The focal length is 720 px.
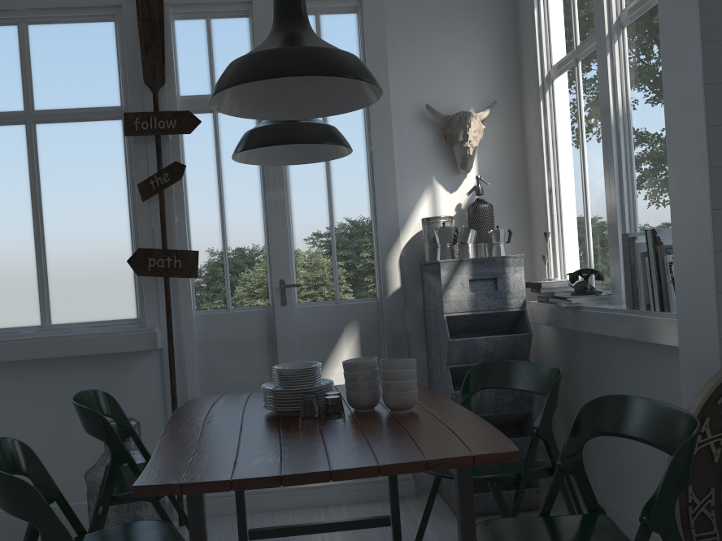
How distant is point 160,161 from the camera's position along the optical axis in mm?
4540

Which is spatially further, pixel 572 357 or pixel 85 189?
pixel 85 189

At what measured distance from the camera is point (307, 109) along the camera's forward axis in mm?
3022

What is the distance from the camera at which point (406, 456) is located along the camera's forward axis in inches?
81.8

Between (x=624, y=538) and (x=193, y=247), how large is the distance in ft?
10.8

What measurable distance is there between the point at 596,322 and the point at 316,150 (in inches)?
70.8

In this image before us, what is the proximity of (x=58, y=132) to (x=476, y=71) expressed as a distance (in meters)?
2.79

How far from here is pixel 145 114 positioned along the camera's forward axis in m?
4.54

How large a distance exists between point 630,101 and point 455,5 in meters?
1.75

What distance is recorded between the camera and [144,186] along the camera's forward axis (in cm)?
456

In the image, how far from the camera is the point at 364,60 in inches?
191

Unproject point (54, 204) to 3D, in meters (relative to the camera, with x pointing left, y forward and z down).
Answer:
(1.99, 4.66, -0.43)

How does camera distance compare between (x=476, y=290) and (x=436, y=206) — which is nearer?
(x=476, y=290)

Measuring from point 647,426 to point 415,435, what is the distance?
75cm

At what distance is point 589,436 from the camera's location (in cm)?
256

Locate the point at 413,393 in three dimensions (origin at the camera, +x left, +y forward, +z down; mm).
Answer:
(-202, 2768, 475)

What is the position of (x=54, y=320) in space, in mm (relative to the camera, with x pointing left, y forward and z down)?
(1998, 4648, 326)

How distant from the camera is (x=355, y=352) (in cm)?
484

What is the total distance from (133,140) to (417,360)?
2.35 metres

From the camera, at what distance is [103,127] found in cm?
470

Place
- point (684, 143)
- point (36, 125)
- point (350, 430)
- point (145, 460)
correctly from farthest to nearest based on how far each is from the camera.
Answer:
point (36, 125), point (145, 460), point (684, 143), point (350, 430)

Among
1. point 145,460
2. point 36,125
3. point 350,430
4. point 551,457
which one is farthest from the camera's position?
point 36,125

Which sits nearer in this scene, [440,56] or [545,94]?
[545,94]
